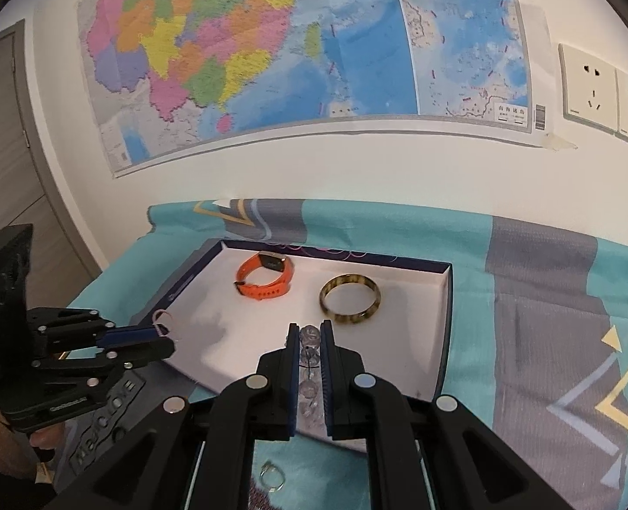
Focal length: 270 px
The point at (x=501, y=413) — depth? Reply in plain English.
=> The point at (x=501, y=413) has a depth from the camera of 136 millimetres.
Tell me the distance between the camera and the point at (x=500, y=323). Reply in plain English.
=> In this image, the depth of the point at (x=500, y=323) is roughly 197 millimetres.
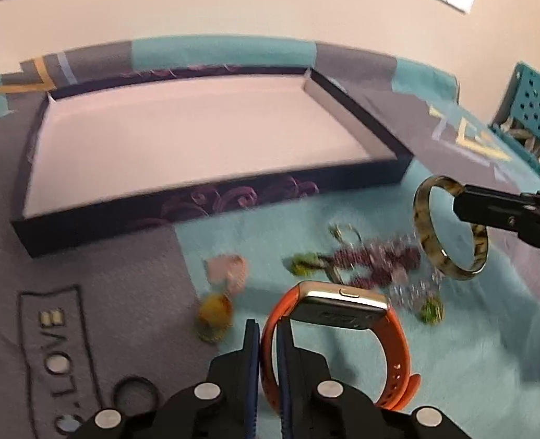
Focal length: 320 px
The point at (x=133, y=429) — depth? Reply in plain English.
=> The point at (x=133, y=429) has a depth from the camera of 59 millimetres.
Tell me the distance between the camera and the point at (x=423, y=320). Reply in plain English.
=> In this image, the depth of the point at (x=423, y=320) is roughly 177 millimetres.
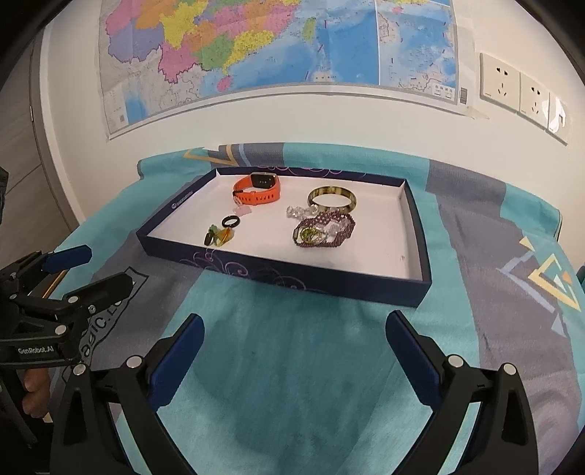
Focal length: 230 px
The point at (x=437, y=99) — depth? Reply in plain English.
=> The point at (x=437, y=99) has a depth from the camera of 238 millimetres.
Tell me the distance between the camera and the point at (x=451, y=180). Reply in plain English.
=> In this image, the depth of the point at (x=451, y=180) is roughly 295 millimetres.
